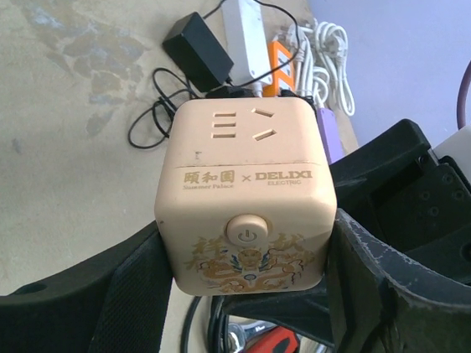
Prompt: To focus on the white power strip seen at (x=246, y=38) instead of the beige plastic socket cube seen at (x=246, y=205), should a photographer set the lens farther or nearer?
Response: Farther

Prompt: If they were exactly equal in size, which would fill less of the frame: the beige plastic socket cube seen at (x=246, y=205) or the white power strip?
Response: The white power strip

